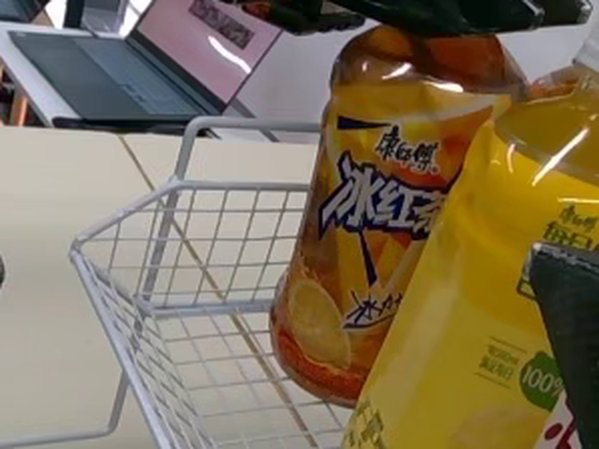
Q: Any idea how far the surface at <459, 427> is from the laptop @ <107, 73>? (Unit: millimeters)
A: around 1070 millimeters
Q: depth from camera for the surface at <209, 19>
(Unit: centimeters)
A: around 126.8 centimeters
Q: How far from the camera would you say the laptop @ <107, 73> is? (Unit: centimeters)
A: around 119.3 centimeters
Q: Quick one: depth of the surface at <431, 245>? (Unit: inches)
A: around 9.0 inches
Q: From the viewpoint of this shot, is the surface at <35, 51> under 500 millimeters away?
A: no
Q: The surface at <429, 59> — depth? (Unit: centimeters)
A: around 24.5 centimeters
